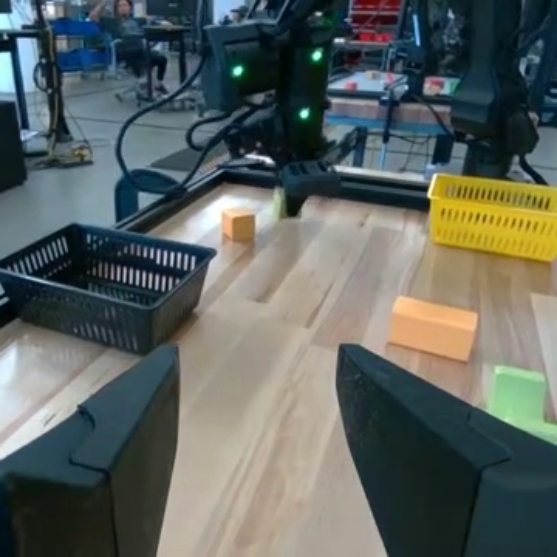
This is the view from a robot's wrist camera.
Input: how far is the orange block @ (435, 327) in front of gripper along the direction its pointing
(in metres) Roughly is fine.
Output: Roughly 0.25 metres ahead of the tips.
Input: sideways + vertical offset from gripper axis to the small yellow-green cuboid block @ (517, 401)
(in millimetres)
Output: Aligning the claw with the small yellow-green cuboid block @ (517, 401) in the gripper frame takes 176 millimetres to the right and 122 millimetres down.
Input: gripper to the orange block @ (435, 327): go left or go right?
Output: Right, as far as I can tell.
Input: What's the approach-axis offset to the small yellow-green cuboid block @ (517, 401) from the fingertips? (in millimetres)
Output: The small yellow-green cuboid block @ (517, 401) is 173 millimetres ahead.
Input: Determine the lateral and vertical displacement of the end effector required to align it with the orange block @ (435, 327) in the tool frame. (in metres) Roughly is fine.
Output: The alignment correction needed for the orange block @ (435, 327) in the gripper's frame is 0.15 metres to the right and 0.11 metres down.
